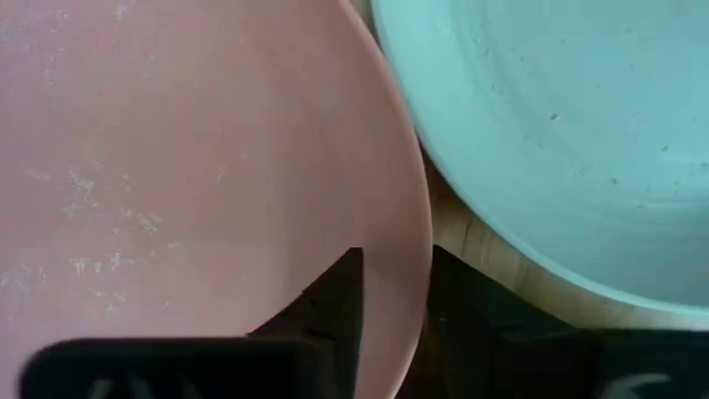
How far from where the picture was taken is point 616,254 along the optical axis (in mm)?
105

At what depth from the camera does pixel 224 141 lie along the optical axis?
11.1 centimetres

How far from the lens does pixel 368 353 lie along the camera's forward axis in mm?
105

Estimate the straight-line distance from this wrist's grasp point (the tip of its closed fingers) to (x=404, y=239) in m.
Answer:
0.01

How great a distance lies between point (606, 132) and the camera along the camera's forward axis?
0.365 feet

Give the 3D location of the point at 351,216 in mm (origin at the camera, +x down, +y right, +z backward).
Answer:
(5, -3, -111)

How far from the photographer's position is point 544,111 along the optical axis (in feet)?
0.36

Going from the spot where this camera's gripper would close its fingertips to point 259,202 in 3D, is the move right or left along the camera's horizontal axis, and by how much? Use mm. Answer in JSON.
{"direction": "left", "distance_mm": 43}

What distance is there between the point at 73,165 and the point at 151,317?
56 mm

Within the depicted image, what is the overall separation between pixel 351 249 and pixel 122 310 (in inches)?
3.44

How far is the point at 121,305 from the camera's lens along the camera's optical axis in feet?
0.40

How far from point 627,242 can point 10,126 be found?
0.20 m

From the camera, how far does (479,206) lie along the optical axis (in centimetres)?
9.1

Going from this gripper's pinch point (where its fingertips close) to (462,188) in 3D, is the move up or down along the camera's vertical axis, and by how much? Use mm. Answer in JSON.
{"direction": "up", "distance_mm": 21}

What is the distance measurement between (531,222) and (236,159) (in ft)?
0.29

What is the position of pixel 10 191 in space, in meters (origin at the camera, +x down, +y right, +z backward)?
(-0.003, -0.114, -0.116)

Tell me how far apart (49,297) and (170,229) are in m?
0.05

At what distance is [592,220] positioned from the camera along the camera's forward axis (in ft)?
0.36

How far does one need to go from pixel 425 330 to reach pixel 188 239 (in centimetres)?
8.6

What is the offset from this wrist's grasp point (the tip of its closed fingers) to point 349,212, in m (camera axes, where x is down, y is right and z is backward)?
(-0.015, -0.014, -0.002)

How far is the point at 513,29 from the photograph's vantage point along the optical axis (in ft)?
0.35

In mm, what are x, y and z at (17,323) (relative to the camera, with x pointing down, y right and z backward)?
(43, -121, -125)
